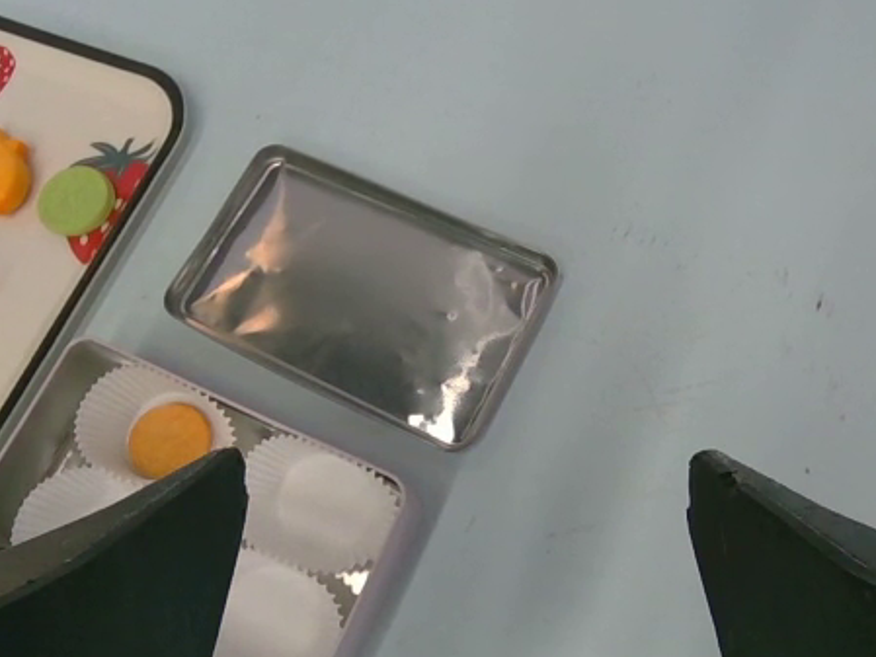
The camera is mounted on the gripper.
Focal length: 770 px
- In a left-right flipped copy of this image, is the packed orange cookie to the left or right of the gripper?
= right
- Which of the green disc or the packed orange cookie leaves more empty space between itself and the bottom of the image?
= the green disc
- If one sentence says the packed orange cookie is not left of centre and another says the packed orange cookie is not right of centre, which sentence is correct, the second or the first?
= the second
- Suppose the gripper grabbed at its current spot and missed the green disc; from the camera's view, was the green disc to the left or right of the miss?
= left
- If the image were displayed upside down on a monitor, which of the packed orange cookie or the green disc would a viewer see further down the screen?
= the green disc
